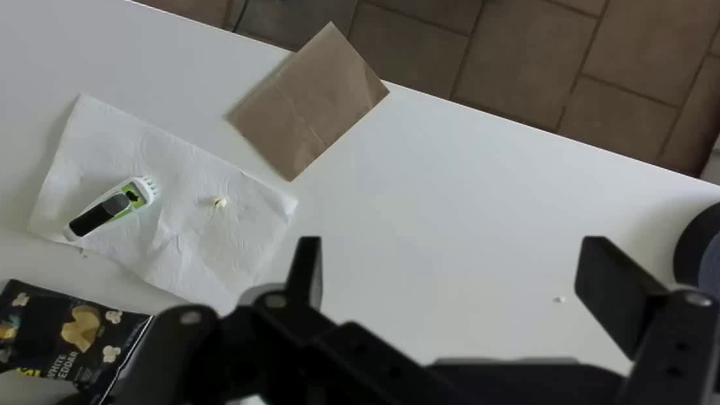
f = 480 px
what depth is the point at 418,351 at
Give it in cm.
63.7 centimeters
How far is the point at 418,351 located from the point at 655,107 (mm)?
1232 millimeters
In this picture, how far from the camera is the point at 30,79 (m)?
0.549 meters
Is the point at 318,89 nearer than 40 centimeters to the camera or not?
No
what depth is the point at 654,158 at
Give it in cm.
146.5 centimeters
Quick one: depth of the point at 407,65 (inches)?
54.8 inches
